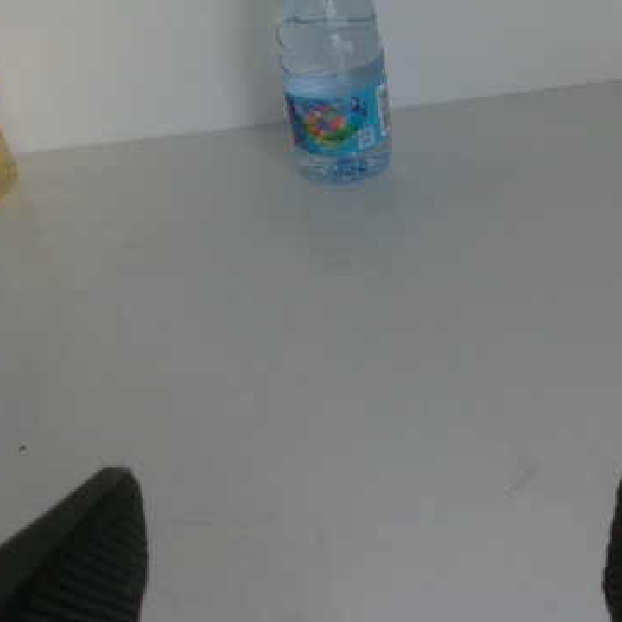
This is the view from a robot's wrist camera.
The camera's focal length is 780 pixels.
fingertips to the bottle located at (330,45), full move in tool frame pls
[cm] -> 1.2 to the left / 5.7 up / 39.5 forward
